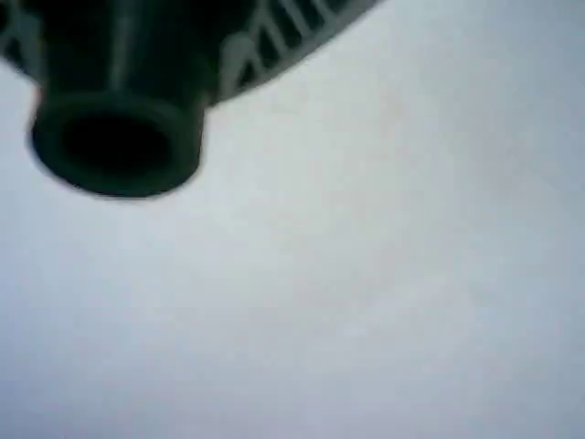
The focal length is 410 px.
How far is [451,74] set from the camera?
0.143 m

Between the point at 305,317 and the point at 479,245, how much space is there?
0.066 metres

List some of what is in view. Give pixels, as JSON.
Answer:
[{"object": "black sleeve", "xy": [114, 141]}]

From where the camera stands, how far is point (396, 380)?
5.89 inches

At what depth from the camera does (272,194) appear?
14.3cm

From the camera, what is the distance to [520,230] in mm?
147

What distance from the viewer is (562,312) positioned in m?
0.150

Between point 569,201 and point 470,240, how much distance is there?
38 mm

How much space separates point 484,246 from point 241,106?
0.321 ft

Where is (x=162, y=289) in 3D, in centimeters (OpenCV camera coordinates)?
(-4.3, 2.6, 14.3)

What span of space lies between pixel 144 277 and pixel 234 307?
32mm

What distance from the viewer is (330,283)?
14.5 centimetres

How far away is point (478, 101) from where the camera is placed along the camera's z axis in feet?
0.473

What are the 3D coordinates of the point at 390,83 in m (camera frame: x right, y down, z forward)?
(0.035, -0.044, 0.142)

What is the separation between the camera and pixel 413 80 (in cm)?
14.3
